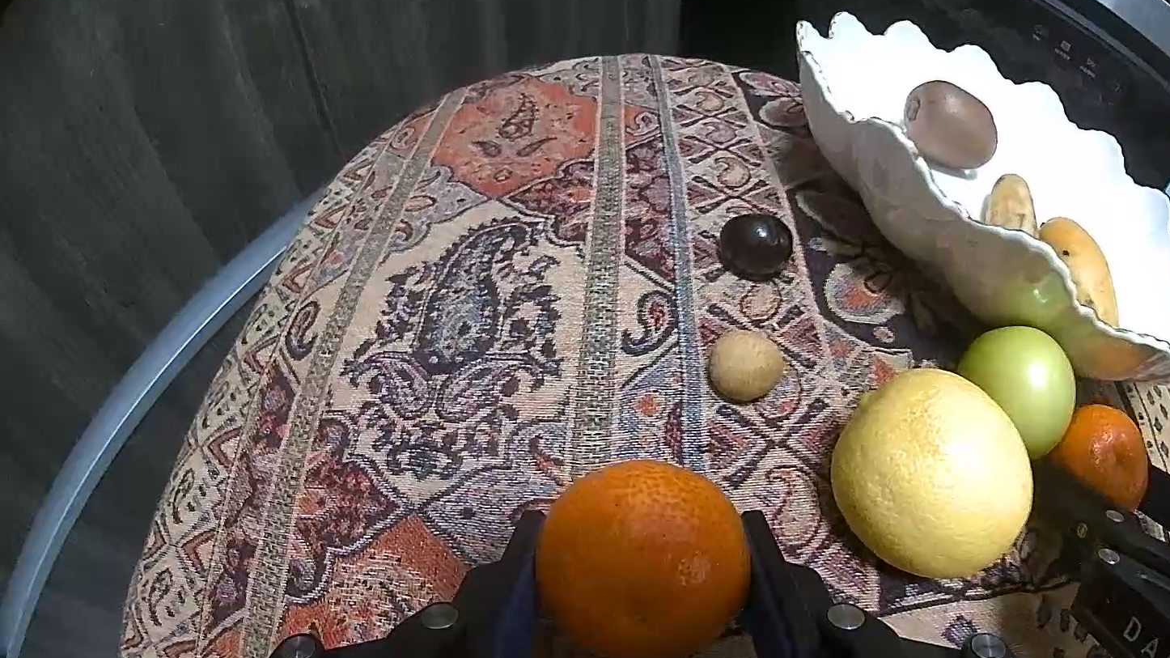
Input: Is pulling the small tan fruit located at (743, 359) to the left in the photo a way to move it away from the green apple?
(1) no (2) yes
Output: 2
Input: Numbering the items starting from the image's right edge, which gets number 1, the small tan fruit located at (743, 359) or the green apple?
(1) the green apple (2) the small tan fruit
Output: 1
